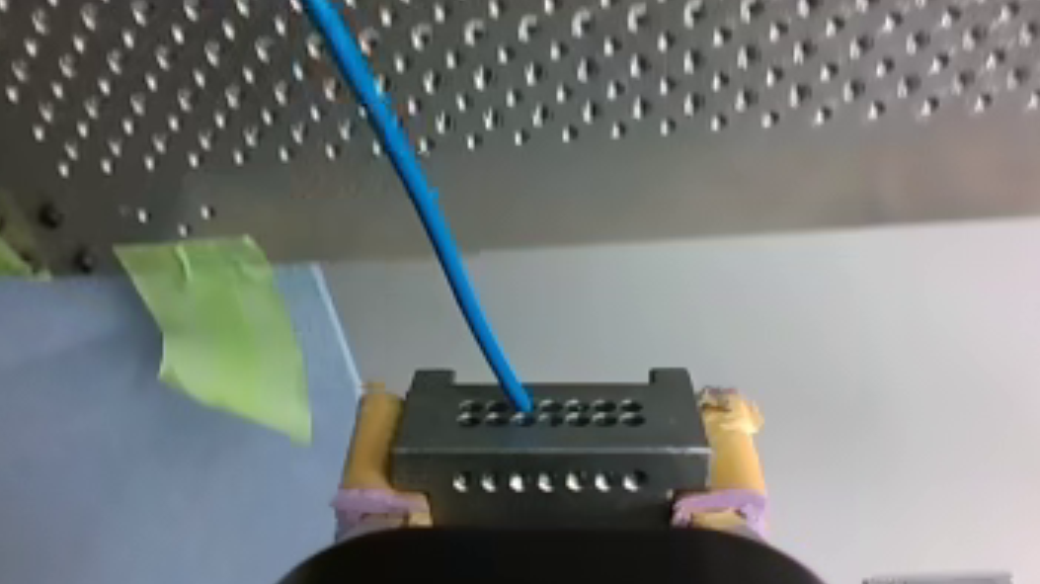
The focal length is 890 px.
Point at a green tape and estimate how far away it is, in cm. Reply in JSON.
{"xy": [232, 363], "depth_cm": 45.4}
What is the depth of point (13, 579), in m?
0.640
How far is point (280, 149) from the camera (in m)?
0.374
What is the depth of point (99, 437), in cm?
53.3
